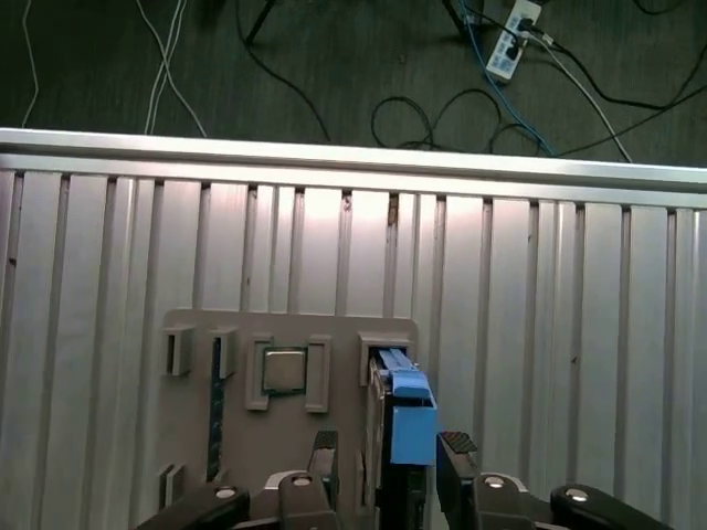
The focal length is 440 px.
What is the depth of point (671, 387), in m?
0.371
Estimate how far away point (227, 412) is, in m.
0.353
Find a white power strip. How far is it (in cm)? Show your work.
Pixel: (502, 66)
Edge pixels: (501, 35), (525, 46)
Apparent span = √((525 - 501)² + (46 - 35)²) = 26 px
True span ≈ 7.4 cm
Distance = focal length · true span / apparent span = 440 · 7.4 / 26 = 125.2 cm
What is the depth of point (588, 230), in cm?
37.6
